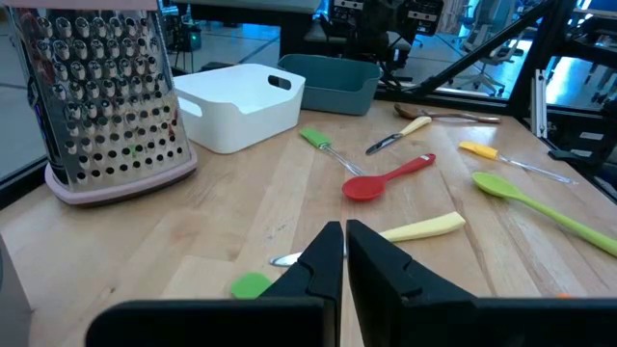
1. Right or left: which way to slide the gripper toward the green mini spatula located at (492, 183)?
right
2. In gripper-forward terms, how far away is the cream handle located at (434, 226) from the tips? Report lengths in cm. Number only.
19.9
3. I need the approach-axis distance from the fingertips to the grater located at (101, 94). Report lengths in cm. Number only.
19.9
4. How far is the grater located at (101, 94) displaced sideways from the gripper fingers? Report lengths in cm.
left by 20.6
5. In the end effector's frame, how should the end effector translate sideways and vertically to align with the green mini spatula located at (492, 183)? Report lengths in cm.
right by 23.5; down by 9.8
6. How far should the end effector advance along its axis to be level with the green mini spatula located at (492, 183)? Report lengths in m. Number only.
0.298
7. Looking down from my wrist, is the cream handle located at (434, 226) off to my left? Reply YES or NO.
NO
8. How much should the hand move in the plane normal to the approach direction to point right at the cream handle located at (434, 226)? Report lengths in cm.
right by 12.1; down by 10.9
